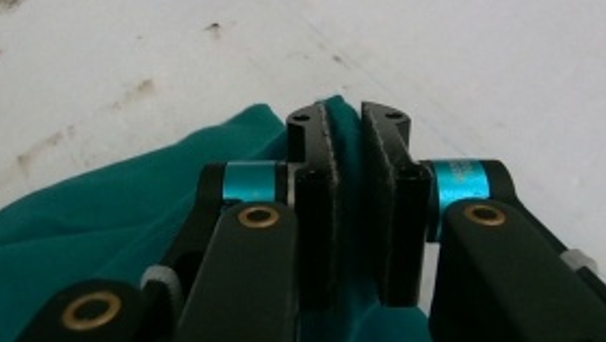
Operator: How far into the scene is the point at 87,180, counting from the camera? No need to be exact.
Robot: 21 cm
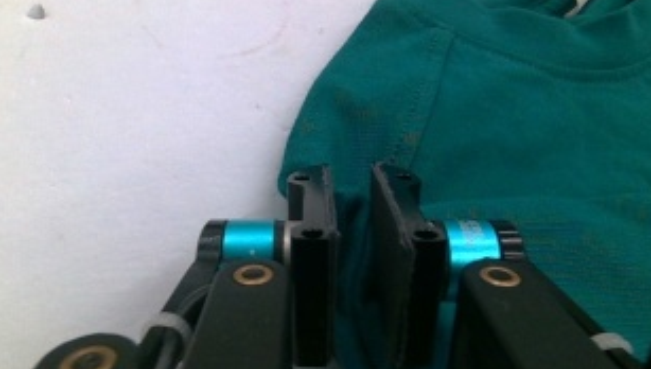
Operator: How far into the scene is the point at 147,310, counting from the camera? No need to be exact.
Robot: 10 cm
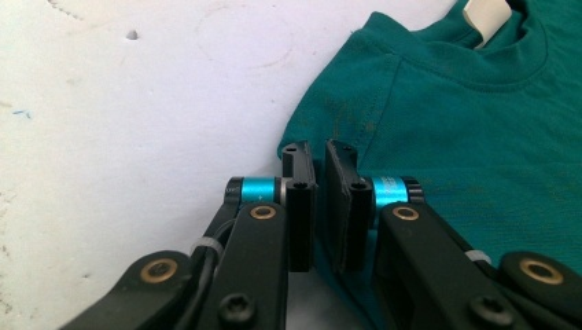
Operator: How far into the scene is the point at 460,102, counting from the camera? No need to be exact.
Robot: 13 cm
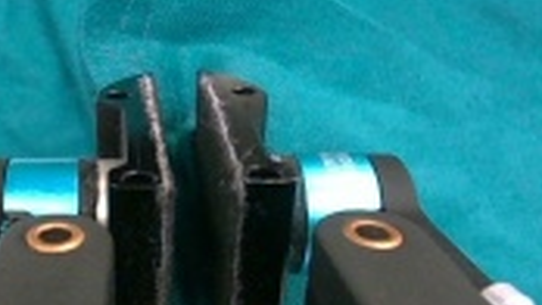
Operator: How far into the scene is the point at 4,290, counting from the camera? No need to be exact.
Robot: 6 cm
